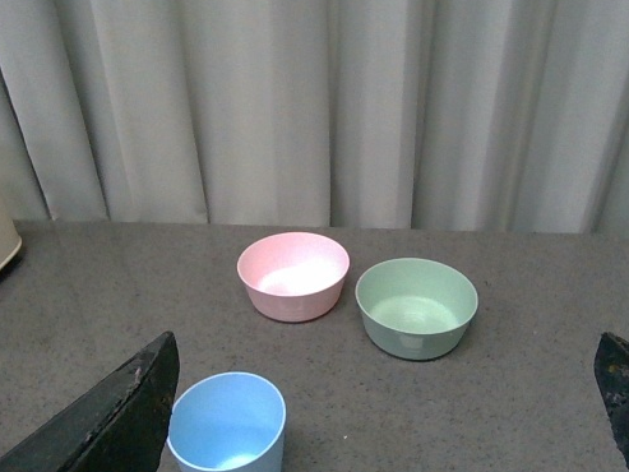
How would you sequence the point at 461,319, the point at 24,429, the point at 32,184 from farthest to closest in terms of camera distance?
the point at 32,184 → the point at 461,319 → the point at 24,429

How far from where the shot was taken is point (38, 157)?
2.190ft

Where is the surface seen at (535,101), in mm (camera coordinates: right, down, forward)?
(285, -174, 641)

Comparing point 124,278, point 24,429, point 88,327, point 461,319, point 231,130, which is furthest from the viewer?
point 231,130

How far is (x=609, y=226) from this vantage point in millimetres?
705

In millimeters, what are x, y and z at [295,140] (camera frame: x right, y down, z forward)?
(-24, -119, 637)

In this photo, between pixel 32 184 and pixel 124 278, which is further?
pixel 32 184

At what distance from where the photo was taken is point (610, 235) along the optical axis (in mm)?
671

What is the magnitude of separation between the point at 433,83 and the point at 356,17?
0.418 ft

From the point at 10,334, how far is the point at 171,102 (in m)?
0.31

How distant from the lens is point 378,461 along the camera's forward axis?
0.39 m

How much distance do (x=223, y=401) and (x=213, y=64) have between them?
405 millimetres

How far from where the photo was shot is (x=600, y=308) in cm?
53.8

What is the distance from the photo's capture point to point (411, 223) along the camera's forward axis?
0.73 m

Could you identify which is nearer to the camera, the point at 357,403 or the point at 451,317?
the point at 357,403

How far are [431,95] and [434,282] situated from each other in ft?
0.82

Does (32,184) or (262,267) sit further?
(32,184)

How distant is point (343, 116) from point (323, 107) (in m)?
0.03

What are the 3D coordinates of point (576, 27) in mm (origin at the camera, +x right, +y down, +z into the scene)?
(308, -246, 581)

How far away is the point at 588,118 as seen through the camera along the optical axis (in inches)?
24.15

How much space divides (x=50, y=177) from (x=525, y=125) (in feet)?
2.08

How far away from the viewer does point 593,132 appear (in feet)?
2.02

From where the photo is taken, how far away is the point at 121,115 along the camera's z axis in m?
0.62
